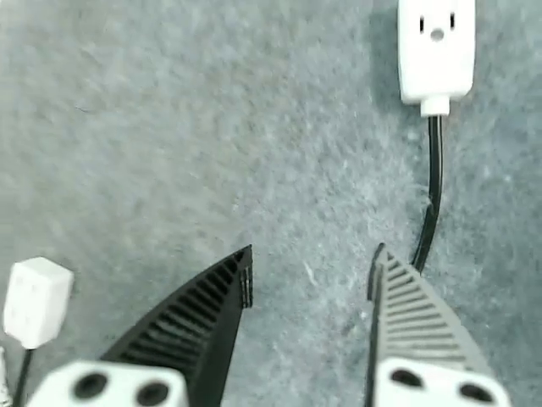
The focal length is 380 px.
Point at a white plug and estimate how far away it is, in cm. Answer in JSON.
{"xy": [437, 30], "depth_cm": 16.0}
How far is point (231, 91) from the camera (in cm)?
20.7
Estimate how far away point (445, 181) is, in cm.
17.9
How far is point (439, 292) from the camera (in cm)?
18.2
